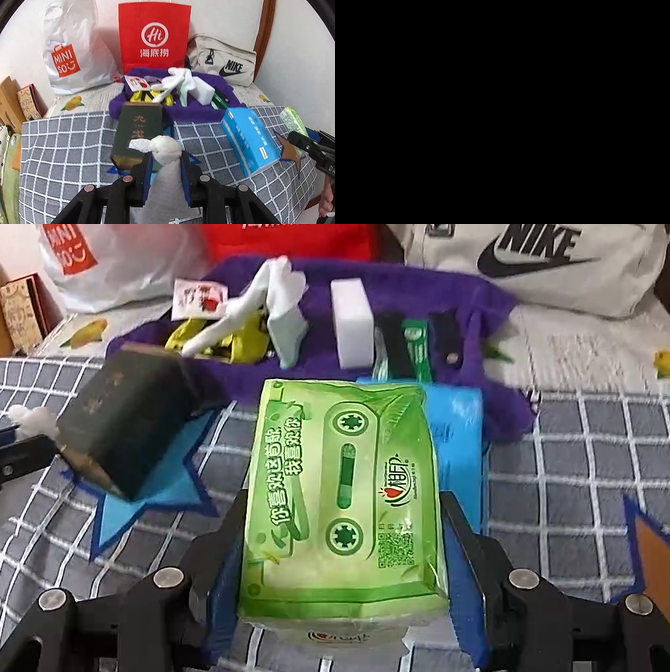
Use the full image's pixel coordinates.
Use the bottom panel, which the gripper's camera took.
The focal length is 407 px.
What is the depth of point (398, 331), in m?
0.398
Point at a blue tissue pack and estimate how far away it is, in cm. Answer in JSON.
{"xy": [459, 430], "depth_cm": 23.4}
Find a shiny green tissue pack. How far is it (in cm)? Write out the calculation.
Location: (345, 496)
Endpoints: (246, 510), (438, 516)
Size in pixels = √((438 − 246)² + (516 − 510)²) = 192 px
Actual size ≈ 5.0 cm
Depth = focal length × actual size ÷ size in pixels = 407 × 5.0 ÷ 192 = 10.6 cm
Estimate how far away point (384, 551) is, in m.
0.096
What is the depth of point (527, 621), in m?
0.062
